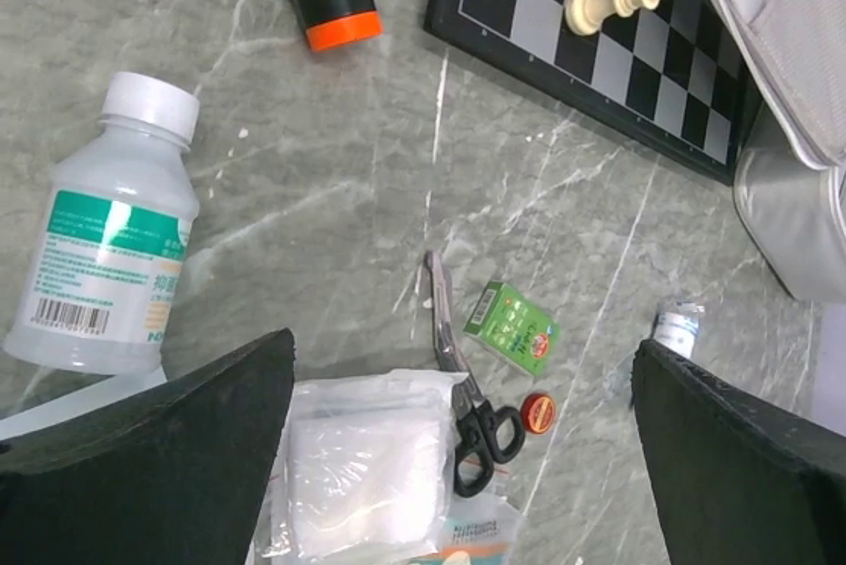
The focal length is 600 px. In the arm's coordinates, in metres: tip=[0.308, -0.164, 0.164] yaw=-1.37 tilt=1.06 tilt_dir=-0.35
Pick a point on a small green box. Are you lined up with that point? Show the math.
Small green box: pixel (508, 325)
Going straight down, the gripper lands at: (239, 302)
Error right in the image ≈ 0.147 m
Error up in the image ≈ -0.019 m
Image right, in the arm's axes = (cos(yaw), sin(yaw)) = (cos(-1.37), sin(-1.37)) = (0.199, -0.980)
Image up, in the arm's axes = (-sin(yaw), cos(yaw)) = (0.980, 0.199)
Move = error right × image right + error up × image up = 0.147 × (0.199, -0.980) + (-0.019) × (0.980, 0.199) = (0.011, -0.148) m
Target = tip + move = (0.308, -0.164) + (0.011, -0.148) = (0.319, -0.312) m
Length of the move = √(0.011² + (-0.148)²) = 0.148 m
Lined up (within 0.02 m)? 0.148 ≥ 0.02, so no
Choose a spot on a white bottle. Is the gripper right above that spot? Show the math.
White bottle: pixel (124, 207)
Going straight down, the gripper lands at: (239, 302)
Error right in the image ≈ -0.054 m
Error up in the image ≈ 0.036 m
Image right, in the arm's axes = (cos(yaw), sin(yaw)) = (cos(-1.37), sin(-1.37)) = (0.199, -0.980)
Image up, in the arm's axes = (-sin(yaw), cos(yaw)) = (0.980, 0.199)
Move = error right × image right + error up × image up = -0.054 × (0.199, -0.980) + 0.036 × (0.980, 0.199) = (0.025, 0.060) m
Target = tip + move = (0.308, -0.164) + (0.025, 0.060) = (0.333, -0.104) m
Length of the move = √(0.025² + 0.060²) = 0.065 m
Lined up (within 0.02 m)? 0.065 ≥ 0.02, so no
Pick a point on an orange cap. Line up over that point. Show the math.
Orange cap: pixel (356, 28)
Going straight down, the gripper lands at: (239, 302)
Error right in the image ≈ 0.036 m
Error up in the image ≈ 0.118 m
Image right, in the arm's axes = (cos(yaw), sin(yaw)) = (cos(-1.37), sin(-1.37)) = (0.199, -0.980)
Image up, in the arm's axes = (-sin(yaw), cos(yaw)) = (0.980, 0.199)
Move = error right × image right + error up × image up = 0.036 × (0.199, -0.980) + 0.118 × (0.980, 0.199) = (0.123, -0.012) m
Target = tip + move = (0.308, -0.164) + (0.123, -0.012) = (0.431, -0.176) m
Length of the move = √(0.123² + (-0.012)²) = 0.124 m
Lined up already (within 0.02 m)? 0.124 ≥ 0.02, so no
